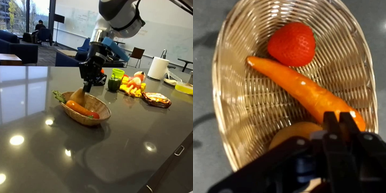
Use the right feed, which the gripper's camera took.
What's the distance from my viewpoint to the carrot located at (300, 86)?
About 23.2 centimeters
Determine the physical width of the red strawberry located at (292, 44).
About 4.7 centimeters
